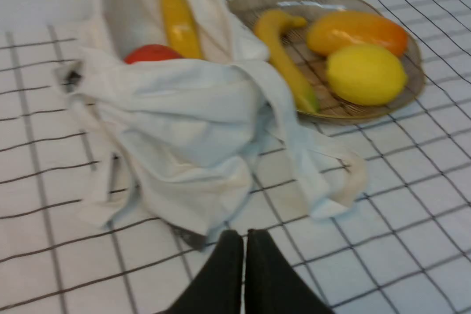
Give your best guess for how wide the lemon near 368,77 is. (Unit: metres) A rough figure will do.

0.08 metres

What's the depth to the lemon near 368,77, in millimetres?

416 millimetres

